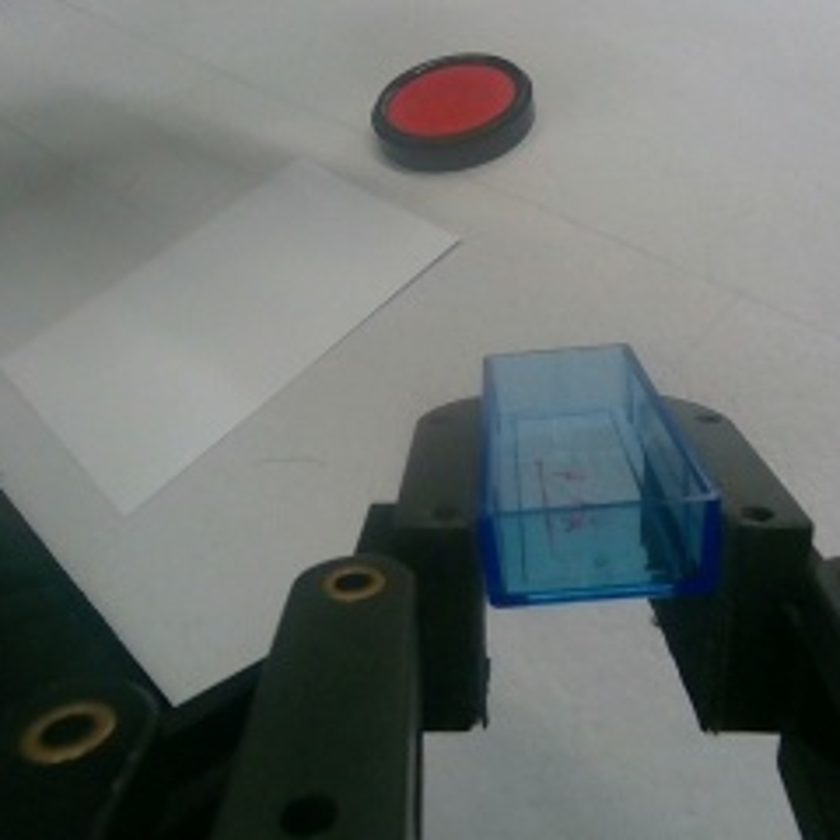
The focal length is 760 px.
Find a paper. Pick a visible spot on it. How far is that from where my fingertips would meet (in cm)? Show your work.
Where the fingertips would meet: pixel (559, 463), depth ≈ 11.2 cm
Paper: pixel (162, 362), depth ≈ 27.1 cm
Ahead = object depth - fingertip depth = 27.1 - 11.2 = 15.9 cm
Right of the fingertips ≈ -12.9 cm
Down from the fingertips ≈ -2.7 cm
Total distance = sqrt(ahead^2 + right^2 + down^2) = sqrt(15.9^2 + (-12.9)^2 + (-2.7)^2) = 20.7 cm
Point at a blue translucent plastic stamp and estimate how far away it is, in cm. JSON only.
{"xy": [600, 505], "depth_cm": 7.9}
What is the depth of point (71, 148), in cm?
37.2
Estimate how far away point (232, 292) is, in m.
0.29
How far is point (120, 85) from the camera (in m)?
0.40
